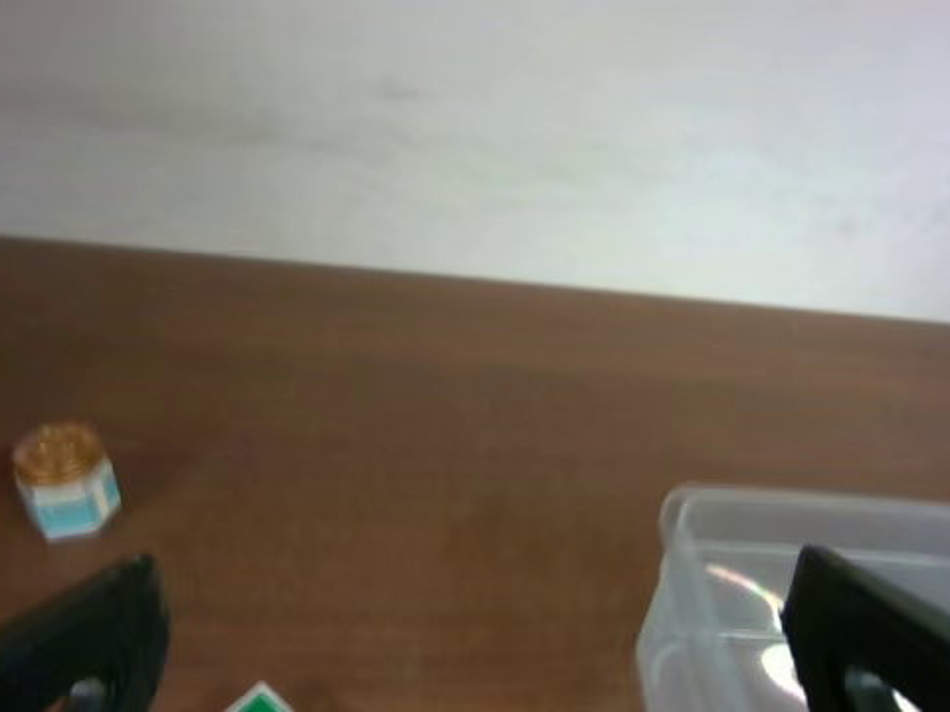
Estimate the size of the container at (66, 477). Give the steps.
True size ≈ 6.3 cm
Edges: (42, 426), (90, 534)
Apparent size = √((90 - 42)² + (534 - 426)²) = 118 px
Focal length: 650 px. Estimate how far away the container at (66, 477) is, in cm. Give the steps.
Depth = focal length · true size / apparent size = 650 · 6.3 / 118 = 34.7 cm
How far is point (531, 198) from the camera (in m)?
0.61
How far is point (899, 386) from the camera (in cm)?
58.0
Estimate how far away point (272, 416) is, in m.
0.45
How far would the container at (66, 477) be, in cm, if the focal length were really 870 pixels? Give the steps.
Depth = focal length · true size / apparent size = 870 · 6.3 / 118 = 46.4 cm
